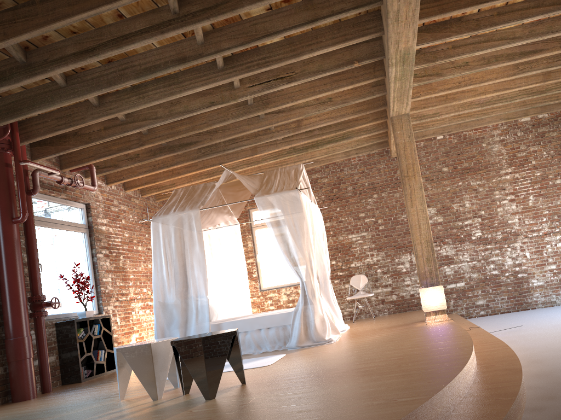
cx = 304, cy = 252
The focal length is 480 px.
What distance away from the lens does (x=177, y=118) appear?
632 centimetres

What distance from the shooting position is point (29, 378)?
5559mm

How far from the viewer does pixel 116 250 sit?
8.35 m

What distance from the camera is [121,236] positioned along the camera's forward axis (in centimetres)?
856

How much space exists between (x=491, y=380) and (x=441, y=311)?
3505mm

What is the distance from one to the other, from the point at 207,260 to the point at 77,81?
4080 mm

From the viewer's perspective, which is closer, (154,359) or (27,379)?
(154,359)

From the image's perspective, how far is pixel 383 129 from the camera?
28.6 feet

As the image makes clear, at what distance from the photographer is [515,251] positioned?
30.7 ft

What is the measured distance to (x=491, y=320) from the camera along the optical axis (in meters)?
8.61

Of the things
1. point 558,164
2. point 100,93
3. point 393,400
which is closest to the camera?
point 393,400

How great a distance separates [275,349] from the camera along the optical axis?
6403 millimetres

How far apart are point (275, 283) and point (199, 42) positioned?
19.8ft

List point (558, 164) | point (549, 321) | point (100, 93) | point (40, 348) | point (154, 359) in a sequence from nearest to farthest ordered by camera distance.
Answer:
point (154, 359) → point (100, 93) → point (40, 348) → point (549, 321) → point (558, 164)

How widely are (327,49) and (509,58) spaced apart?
2924 mm

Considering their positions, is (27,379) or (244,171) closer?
(27,379)

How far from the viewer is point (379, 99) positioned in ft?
24.9

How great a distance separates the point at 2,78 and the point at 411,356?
473 centimetres

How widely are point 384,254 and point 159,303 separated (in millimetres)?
4801

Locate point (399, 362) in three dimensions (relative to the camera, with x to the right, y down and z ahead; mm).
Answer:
(790, 926, 4019)

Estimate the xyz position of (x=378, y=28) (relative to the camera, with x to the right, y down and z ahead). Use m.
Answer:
(0.79, -2.44, 5.27)

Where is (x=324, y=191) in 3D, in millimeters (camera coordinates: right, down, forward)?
(402, -1259, 10117)
